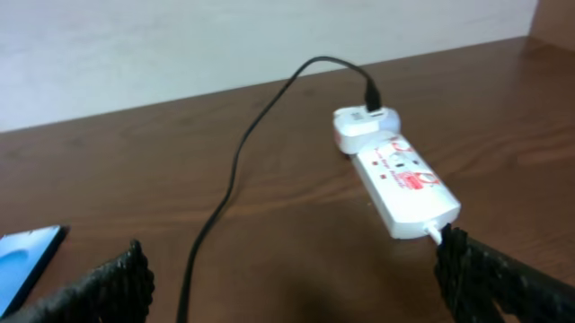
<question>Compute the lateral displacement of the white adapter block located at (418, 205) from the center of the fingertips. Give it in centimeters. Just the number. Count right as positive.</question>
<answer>11.5</answer>
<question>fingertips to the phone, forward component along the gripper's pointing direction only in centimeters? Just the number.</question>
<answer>17.1</answer>
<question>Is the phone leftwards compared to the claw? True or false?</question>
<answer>True</answer>
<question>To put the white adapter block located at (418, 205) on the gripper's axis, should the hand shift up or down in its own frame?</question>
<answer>down</answer>
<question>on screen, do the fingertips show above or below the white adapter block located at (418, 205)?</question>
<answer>Below</answer>
